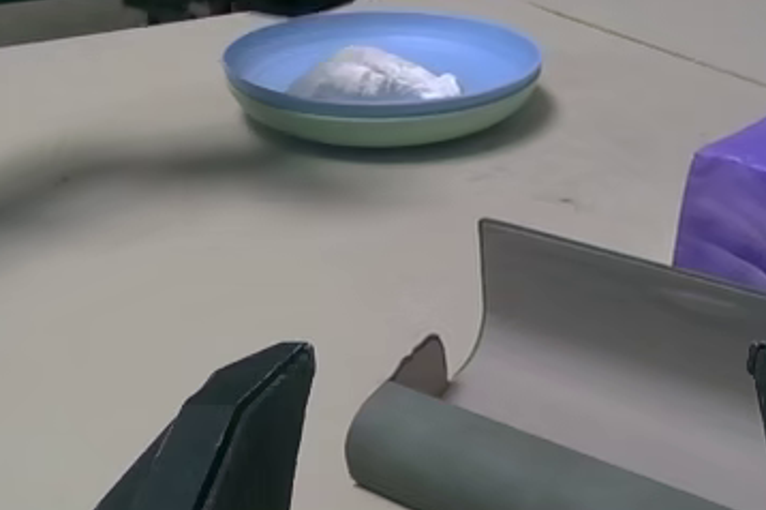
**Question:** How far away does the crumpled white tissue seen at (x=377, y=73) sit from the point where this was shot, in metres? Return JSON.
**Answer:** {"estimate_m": 0.447}

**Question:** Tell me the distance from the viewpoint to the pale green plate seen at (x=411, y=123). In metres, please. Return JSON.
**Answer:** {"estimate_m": 0.438}

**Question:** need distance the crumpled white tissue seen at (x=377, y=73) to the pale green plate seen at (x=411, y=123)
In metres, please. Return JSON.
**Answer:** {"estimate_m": 0.035}

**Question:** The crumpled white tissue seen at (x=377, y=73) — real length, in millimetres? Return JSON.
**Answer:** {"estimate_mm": 79}

